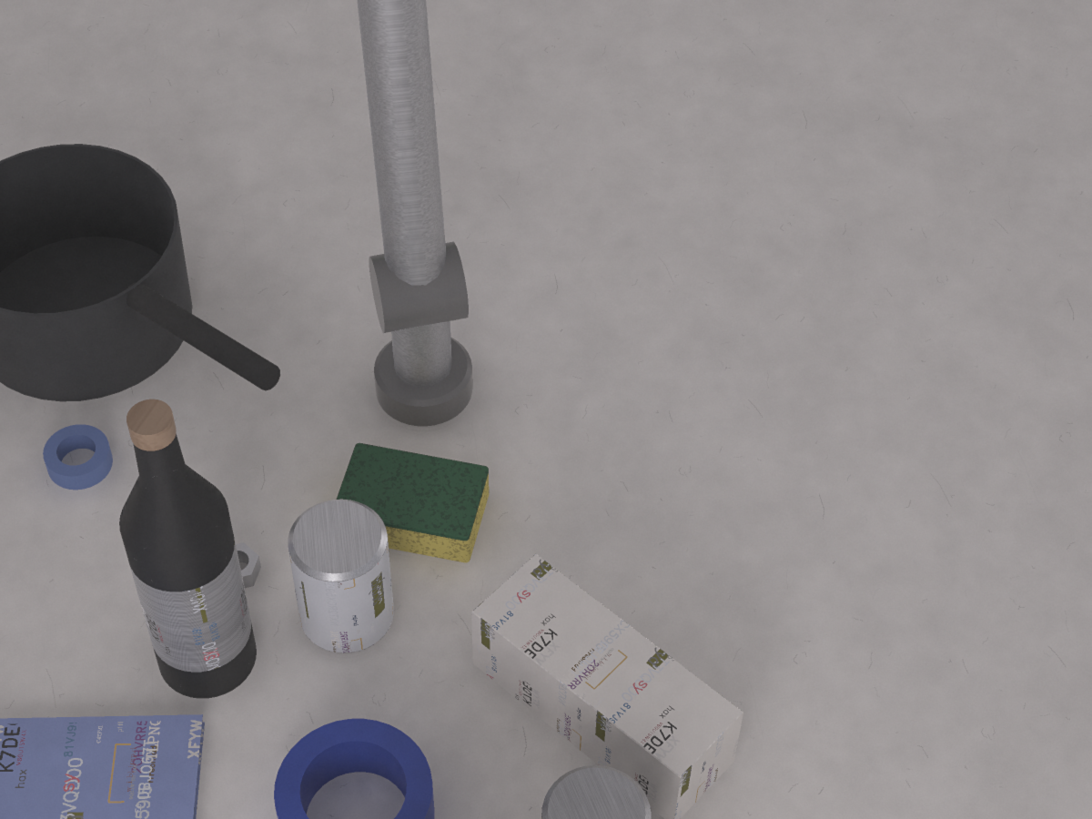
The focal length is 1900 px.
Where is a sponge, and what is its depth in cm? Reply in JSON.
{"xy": [419, 499], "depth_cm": 152.3}
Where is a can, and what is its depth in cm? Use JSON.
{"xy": [341, 575], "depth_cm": 139.3}
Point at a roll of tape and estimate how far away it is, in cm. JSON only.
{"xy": [73, 442], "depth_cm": 158.9}
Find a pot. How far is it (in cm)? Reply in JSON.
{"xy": [88, 257], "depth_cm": 172.7}
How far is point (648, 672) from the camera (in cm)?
138.3
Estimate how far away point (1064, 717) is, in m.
1.452
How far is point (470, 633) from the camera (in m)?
1.491
